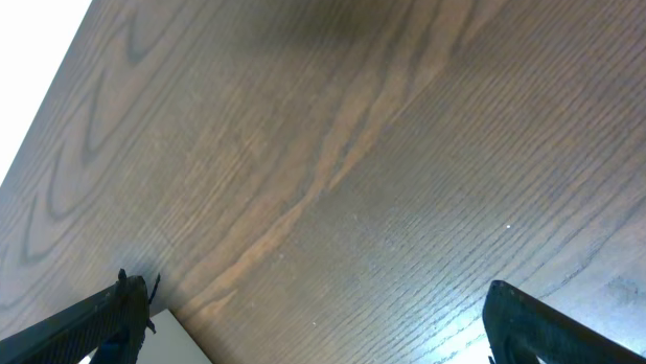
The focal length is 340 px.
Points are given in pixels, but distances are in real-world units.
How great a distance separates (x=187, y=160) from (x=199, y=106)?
57mm

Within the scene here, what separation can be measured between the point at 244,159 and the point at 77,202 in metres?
0.250

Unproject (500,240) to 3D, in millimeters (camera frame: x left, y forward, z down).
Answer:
(-129, 249, 42)

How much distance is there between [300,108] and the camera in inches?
11.67

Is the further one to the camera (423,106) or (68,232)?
(68,232)

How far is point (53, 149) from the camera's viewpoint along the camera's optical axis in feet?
1.375

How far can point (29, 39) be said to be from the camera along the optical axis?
360 mm

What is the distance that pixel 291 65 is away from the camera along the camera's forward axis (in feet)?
0.973

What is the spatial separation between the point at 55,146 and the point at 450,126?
46.2 centimetres

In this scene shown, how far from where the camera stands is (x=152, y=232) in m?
0.370

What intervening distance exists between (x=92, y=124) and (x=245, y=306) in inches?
10.96

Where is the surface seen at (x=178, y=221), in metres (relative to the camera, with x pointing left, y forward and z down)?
(0.153, 0.355, 0.041)

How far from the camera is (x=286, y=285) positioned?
31.5 cm

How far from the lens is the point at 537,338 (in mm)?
75

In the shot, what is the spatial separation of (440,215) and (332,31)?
0.567 feet

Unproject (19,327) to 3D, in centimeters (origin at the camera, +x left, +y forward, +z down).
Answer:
(43.6, 47.4, 21.0)

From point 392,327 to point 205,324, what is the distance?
0.197 meters

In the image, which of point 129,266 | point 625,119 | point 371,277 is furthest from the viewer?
point 129,266

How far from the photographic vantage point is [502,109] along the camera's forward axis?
0.243 m

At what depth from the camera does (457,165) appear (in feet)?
0.840

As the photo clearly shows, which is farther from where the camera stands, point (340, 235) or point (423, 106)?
point (340, 235)

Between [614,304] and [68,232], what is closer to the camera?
[614,304]

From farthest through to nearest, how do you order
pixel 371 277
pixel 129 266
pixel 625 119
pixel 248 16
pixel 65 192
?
pixel 65 192, pixel 129 266, pixel 248 16, pixel 371 277, pixel 625 119
